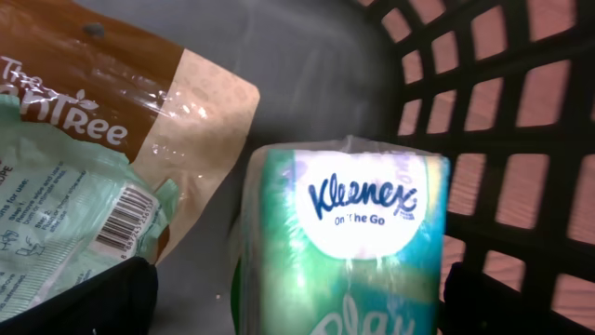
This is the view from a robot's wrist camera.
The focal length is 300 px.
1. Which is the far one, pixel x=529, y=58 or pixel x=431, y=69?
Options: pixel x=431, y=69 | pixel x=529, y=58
pixel x=431, y=69
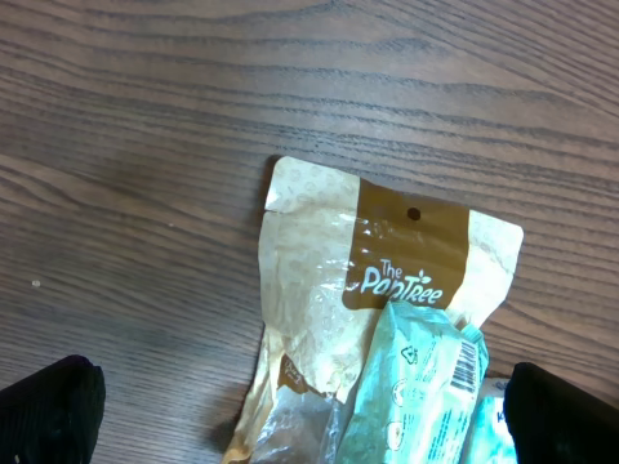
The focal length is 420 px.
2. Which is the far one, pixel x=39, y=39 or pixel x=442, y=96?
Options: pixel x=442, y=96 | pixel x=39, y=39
pixel x=442, y=96
